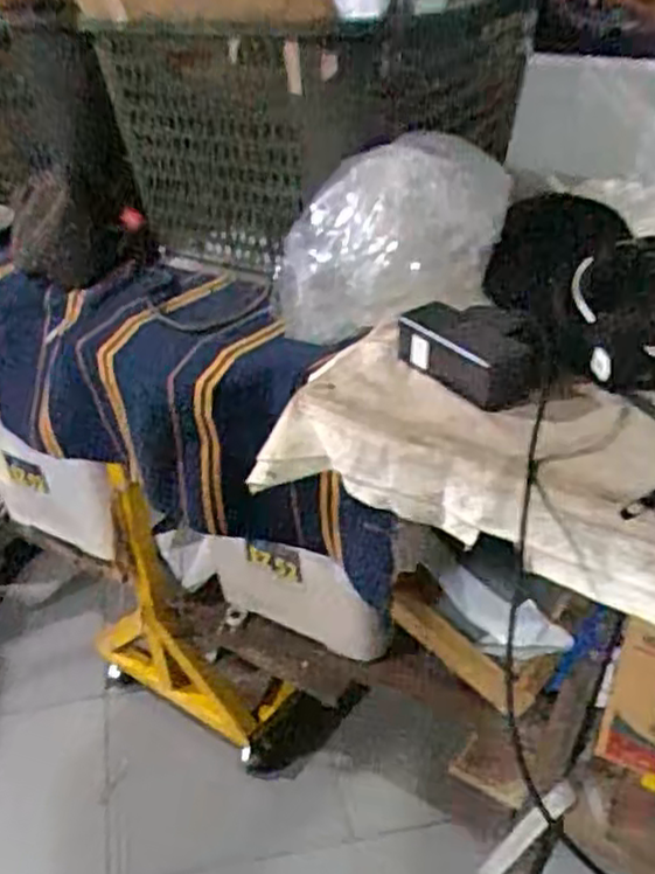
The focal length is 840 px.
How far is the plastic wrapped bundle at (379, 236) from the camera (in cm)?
85.2
